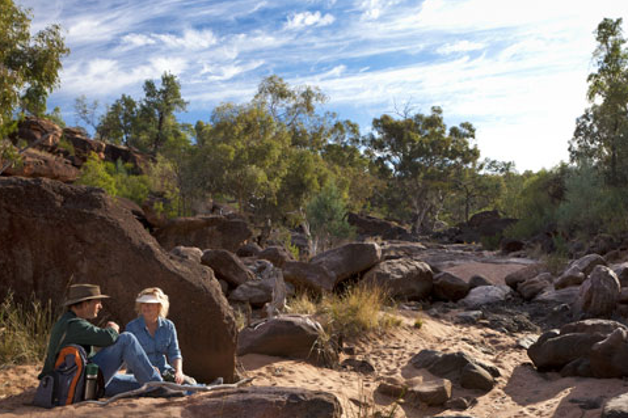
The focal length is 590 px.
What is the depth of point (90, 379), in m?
5.000
